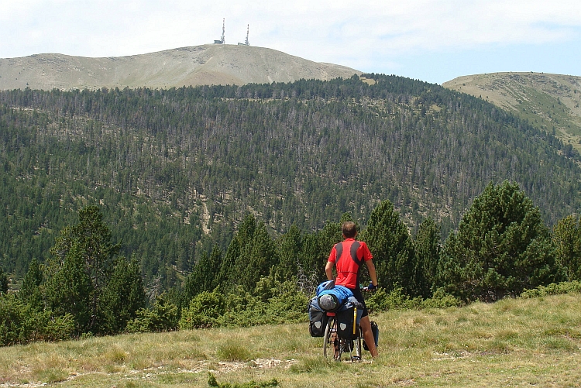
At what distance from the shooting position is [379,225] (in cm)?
4056

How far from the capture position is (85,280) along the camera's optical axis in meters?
43.6

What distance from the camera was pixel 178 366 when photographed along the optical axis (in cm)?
1242

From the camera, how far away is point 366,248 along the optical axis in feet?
34.3

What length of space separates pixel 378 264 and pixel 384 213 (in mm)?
3817

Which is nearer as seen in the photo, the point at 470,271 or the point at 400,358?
the point at 400,358

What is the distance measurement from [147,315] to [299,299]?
848 centimetres

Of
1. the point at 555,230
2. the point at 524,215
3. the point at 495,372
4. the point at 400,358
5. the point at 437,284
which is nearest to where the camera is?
the point at 495,372

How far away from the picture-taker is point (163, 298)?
1458 inches

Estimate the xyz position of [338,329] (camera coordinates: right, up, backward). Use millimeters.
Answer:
(870, -2476, -9984)

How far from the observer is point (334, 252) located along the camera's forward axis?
410 inches

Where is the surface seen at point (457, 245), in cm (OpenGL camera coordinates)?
(1049, -326, -3434)

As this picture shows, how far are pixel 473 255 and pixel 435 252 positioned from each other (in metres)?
15.2

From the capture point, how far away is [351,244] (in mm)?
10336

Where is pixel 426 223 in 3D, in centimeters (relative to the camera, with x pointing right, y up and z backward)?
(1312, -284, -5278)

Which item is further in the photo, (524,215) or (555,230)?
(555,230)

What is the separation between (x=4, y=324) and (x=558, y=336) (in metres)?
21.2

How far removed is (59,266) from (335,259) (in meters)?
43.9

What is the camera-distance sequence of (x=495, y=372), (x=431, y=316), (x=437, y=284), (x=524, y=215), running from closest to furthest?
(x=495, y=372), (x=431, y=316), (x=524, y=215), (x=437, y=284)

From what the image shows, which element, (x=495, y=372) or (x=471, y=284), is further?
(x=471, y=284)

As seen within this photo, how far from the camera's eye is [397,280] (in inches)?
1581

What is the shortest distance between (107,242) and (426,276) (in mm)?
27188

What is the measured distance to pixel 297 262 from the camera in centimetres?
5925
